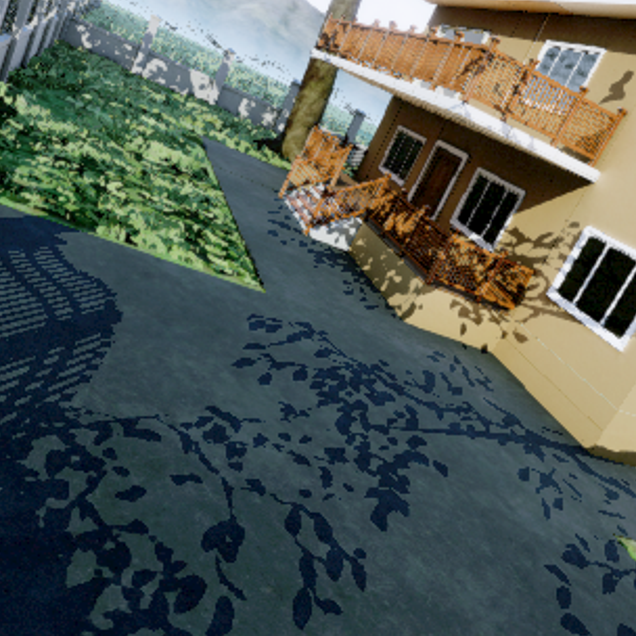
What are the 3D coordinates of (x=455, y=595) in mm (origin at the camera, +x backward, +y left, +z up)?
(-5733, -1103, -2215)

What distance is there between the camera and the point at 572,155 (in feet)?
40.4

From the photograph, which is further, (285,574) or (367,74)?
(367,74)

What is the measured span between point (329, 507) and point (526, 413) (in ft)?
18.3

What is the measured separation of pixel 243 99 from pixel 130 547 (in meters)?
25.7

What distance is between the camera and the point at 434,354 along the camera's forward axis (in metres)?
11.2

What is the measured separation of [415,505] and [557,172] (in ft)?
27.1

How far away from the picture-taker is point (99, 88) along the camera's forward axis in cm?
1927

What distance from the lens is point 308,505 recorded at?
5.88m

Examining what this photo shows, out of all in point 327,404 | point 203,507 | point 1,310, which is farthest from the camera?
point 327,404

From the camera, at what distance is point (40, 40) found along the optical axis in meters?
19.1

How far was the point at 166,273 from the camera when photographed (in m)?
9.02

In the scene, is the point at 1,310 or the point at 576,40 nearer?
the point at 1,310

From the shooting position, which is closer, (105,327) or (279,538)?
(279,538)

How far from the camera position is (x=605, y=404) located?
1025cm

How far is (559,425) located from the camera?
1081 centimetres

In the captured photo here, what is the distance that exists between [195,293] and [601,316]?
21.0 ft

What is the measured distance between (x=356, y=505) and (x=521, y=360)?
676 centimetres

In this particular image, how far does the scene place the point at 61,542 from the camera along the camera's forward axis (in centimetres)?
431

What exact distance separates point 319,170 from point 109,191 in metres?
8.80

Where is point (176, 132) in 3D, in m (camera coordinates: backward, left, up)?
(-18.68, 4.08, 5.37)

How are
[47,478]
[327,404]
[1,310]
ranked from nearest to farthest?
[47,478]
[1,310]
[327,404]

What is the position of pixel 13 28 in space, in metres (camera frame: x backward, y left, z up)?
(-13.43, 6.45, 6.15)
